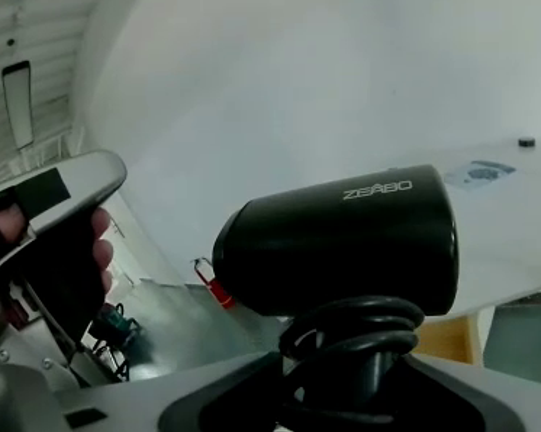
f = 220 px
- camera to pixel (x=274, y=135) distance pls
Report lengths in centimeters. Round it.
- It's about 88 centimeters away.
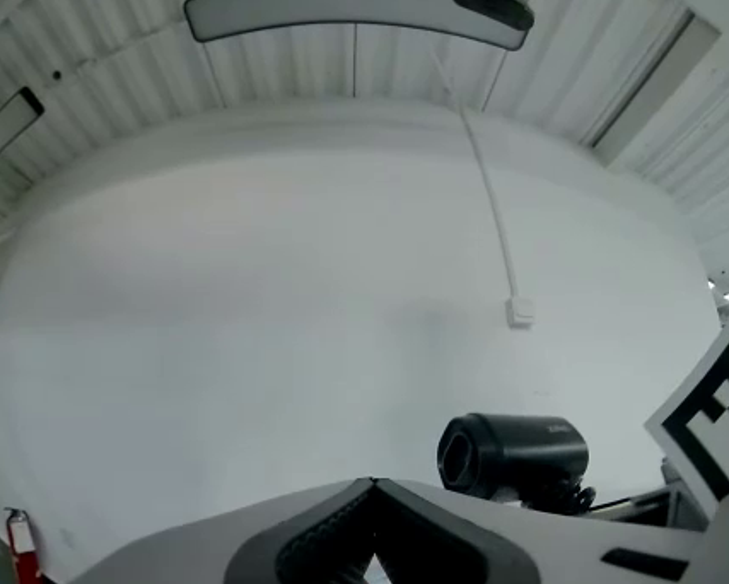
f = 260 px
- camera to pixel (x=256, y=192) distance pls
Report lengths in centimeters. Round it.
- It's about 95 centimeters away.
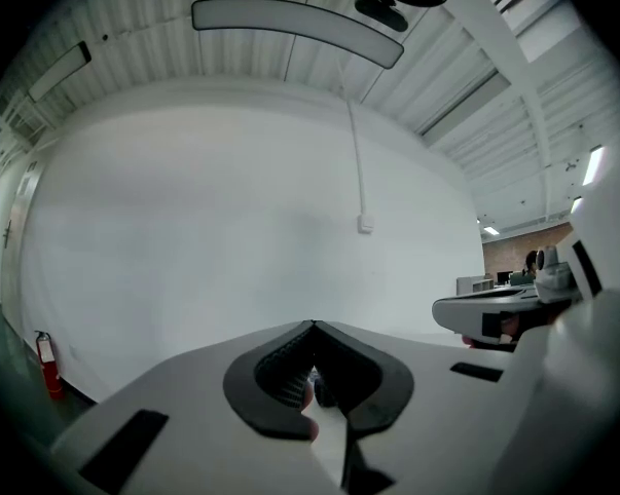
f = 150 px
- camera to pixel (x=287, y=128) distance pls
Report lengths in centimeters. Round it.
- It's about 77 centimeters away.
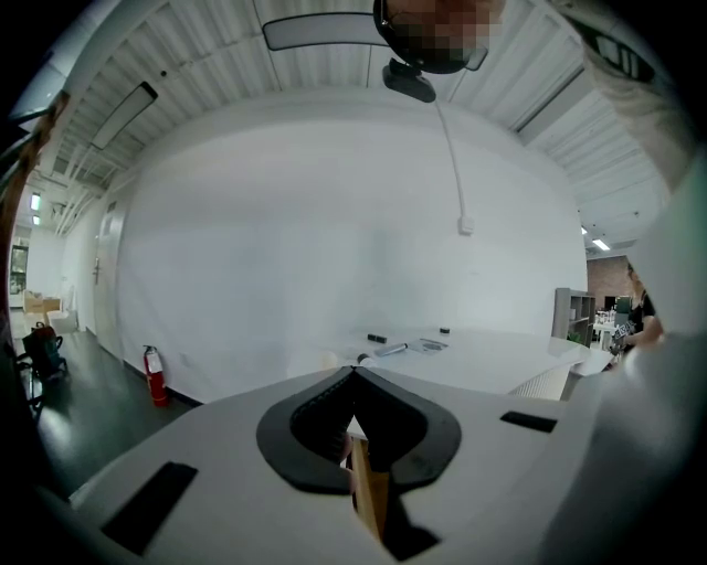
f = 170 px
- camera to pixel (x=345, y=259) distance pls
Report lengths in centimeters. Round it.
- It's about 80 centimeters away.
